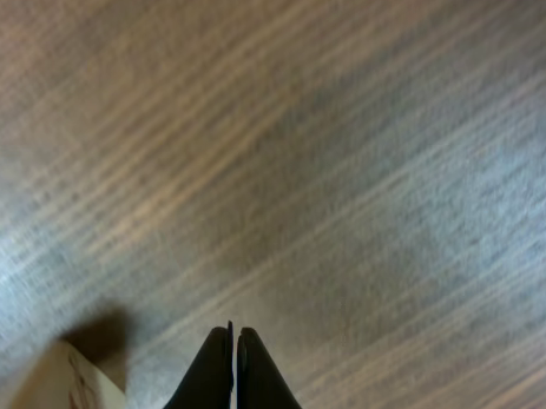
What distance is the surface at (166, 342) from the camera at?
11.4 centimetres
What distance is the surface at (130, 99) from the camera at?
9.7 centimetres
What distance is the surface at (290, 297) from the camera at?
11.7 centimetres
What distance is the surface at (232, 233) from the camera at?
11.0 centimetres
